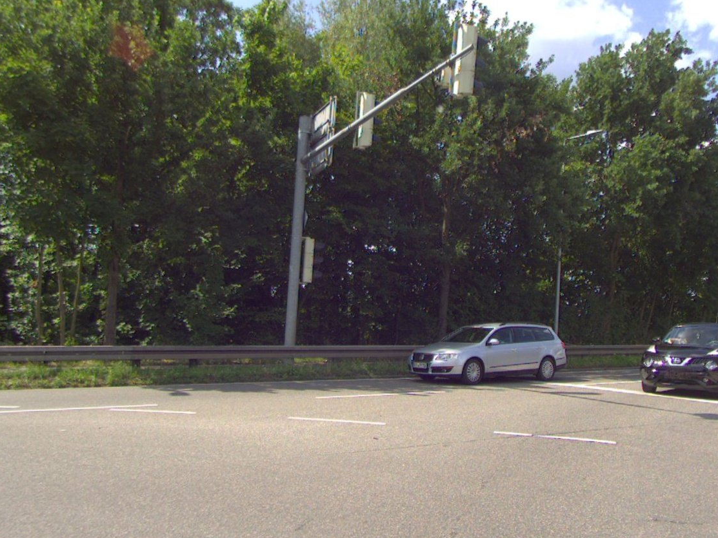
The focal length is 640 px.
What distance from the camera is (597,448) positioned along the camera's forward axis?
7.27 meters

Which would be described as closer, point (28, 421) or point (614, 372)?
point (28, 421)

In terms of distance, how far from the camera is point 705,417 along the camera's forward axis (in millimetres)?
9860

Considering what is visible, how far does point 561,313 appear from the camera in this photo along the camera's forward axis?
93.9 ft

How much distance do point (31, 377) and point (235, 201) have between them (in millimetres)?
7180

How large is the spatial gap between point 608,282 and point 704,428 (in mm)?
22789

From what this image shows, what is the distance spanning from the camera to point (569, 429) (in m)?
8.28

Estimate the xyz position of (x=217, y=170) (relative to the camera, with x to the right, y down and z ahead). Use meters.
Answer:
(-3.66, -2.43, 16.47)

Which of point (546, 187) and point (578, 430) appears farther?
point (546, 187)

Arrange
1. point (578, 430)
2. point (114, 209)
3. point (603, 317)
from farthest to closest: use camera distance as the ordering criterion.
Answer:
point (603, 317)
point (114, 209)
point (578, 430)

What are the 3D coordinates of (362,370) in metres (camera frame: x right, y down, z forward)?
(0.07, 2.57, 16.53)

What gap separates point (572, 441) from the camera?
298 inches

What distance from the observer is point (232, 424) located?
8.03 m

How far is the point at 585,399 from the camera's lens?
1176 cm

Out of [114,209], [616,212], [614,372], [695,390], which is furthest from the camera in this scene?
[616,212]

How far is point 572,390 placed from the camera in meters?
13.0

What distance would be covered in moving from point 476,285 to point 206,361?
1374 cm

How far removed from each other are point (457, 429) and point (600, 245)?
2809 centimetres

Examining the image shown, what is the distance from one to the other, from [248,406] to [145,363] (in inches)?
302

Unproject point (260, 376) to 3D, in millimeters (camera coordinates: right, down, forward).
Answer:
(-2348, 2471, 14918)

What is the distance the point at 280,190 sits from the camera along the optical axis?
19001 millimetres

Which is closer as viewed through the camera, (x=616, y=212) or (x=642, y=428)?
(x=642, y=428)

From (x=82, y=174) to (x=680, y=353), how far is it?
13700 millimetres
